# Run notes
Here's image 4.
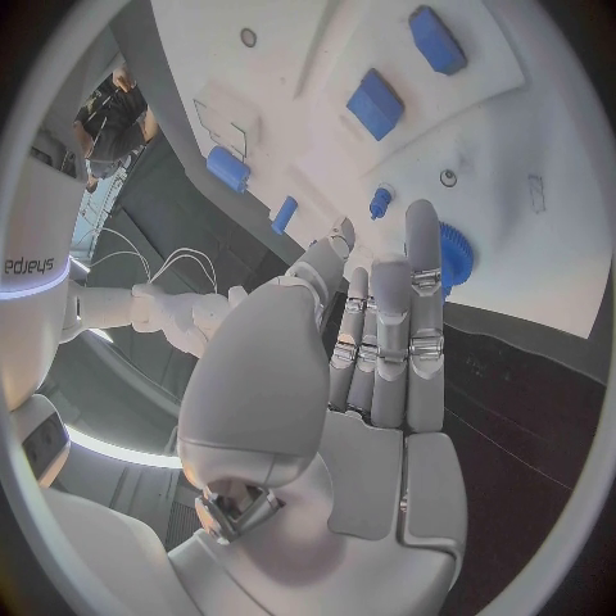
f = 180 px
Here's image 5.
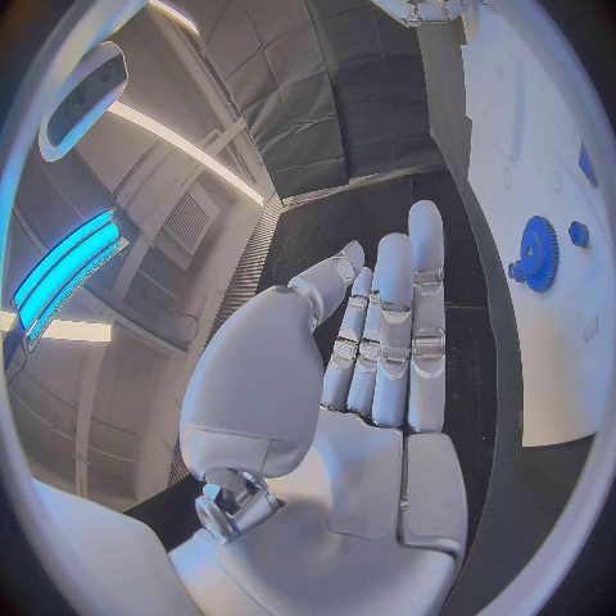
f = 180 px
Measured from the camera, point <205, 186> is 162.3 cm away.
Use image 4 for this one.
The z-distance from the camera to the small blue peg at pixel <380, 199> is 11.1 cm.
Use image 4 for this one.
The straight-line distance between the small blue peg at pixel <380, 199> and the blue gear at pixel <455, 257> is 6.5 cm.
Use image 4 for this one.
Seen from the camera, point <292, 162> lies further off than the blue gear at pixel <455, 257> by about 5.5 cm.
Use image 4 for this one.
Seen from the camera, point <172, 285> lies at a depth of 100.1 cm.
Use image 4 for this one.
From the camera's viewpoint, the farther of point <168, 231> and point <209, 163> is point <168, 231>.
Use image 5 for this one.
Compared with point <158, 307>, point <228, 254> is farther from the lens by 55.8 cm.
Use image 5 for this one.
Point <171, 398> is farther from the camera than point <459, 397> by 75.2 cm.
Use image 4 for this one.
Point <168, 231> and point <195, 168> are 98.4 cm apart.
